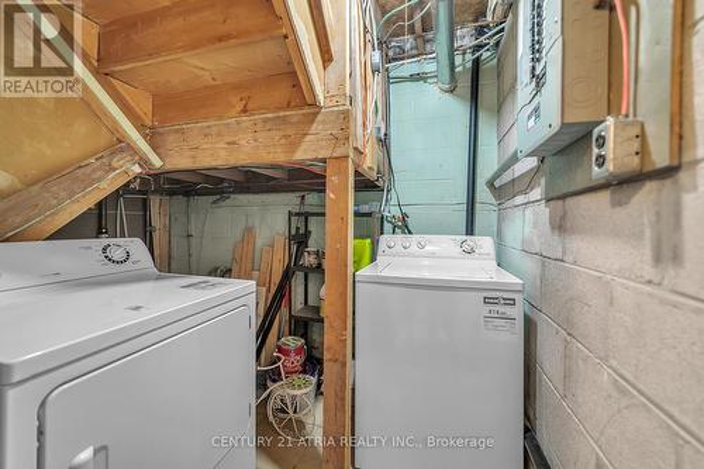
The camera is separated from the wooden ceiling joist at (255, 140) by 142 cm.
The washer lid at (440, 273) has a depth from the camera of 149 cm.
The depth of point (127, 35) is 124 cm.
Of point (454, 362) and point (166, 338), the lower depth value goes to point (166, 338).
The actual distance between the washer lid at (440, 273) and the wooden post at (337, 313) is close to 47 cm.
From where the picture was taken, the white washer at (437, 357) is about 135 cm away.
The segment joining the white washer at (437, 357) and the wooden ceiling joist at (255, 140) has a length of 112 cm.
The z-distance from the camera to the wooden post at (337, 313) is 134 cm.
